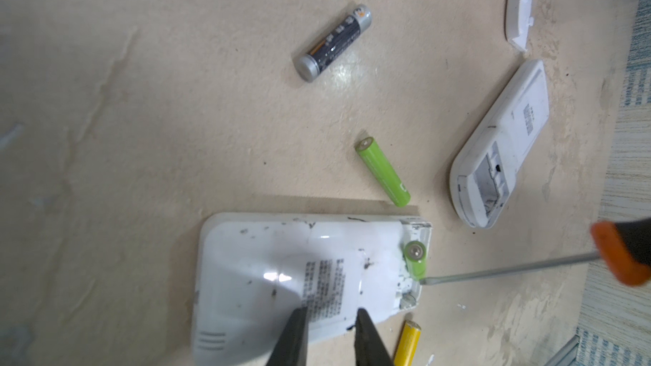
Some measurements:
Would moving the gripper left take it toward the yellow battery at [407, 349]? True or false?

False

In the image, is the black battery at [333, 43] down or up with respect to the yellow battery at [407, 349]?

Up

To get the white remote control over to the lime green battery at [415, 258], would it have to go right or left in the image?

Right

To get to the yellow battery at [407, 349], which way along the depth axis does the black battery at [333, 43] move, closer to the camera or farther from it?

Farther

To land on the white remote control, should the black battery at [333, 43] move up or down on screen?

Down

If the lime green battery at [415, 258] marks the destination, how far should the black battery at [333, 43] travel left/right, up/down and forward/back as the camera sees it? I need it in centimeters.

4.4 cm to the right, 9.2 cm down, 2.5 cm forward

